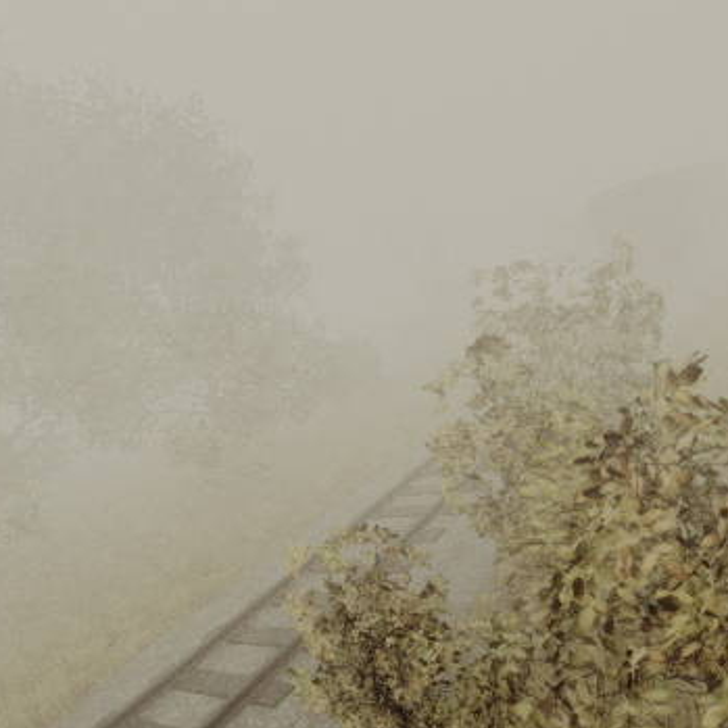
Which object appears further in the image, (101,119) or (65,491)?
(65,491)

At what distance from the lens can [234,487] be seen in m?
19.8

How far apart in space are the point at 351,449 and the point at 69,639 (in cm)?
976

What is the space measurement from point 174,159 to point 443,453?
48.9 feet

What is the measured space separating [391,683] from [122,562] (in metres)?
12.9

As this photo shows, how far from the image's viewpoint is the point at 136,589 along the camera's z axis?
14498 mm

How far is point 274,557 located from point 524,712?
8556 millimetres

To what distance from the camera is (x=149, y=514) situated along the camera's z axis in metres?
19.7

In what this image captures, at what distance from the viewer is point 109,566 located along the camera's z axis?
1634cm

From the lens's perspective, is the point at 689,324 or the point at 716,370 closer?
the point at 716,370

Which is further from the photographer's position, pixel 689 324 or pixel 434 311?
pixel 434 311

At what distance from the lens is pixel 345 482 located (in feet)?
53.9

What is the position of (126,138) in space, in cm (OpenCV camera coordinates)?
(-660, -616, 1855)

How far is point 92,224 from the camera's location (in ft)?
63.3

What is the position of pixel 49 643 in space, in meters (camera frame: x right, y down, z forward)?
(-6.27, 5.58, 12.77)

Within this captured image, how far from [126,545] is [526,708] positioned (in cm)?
1400

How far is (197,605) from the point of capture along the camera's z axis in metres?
12.5

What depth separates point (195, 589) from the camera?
12775 mm

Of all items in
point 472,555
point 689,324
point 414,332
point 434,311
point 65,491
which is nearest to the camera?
point 472,555

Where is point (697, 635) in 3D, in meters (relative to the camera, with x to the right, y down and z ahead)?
(1.96, 1.61, 3.93)

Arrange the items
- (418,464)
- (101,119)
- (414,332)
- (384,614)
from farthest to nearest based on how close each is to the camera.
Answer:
(414,332) > (101,119) > (418,464) > (384,614)

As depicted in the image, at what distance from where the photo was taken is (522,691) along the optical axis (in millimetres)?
5227

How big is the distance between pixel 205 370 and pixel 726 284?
21368 mm
